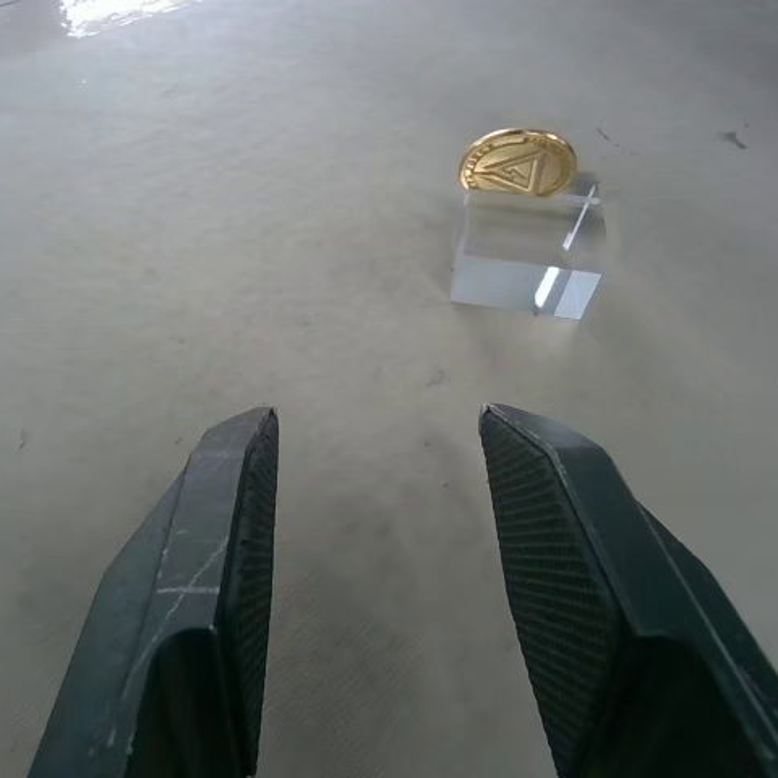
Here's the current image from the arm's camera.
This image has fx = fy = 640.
Question: From this vantage point, how far off is the gold coin?
Answer: 6.3 in

Question: The gold coin less wide than 1 in?
Answer: yes

Question: Can u tell how long the gold coin is
Answer: 1.1 in

